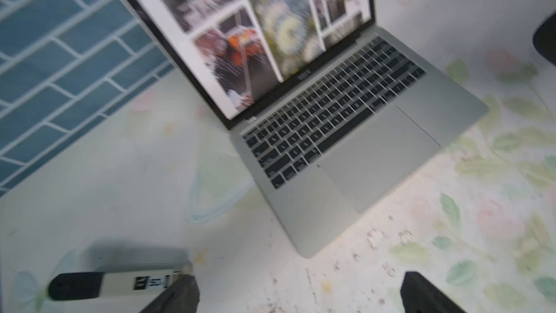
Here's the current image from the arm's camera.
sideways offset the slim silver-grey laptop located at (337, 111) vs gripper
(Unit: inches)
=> Right 2.2 in
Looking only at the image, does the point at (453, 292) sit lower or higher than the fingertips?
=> Lower
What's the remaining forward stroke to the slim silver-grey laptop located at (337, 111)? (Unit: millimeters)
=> 247 mm
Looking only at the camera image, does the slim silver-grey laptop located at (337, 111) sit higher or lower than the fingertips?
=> Higher
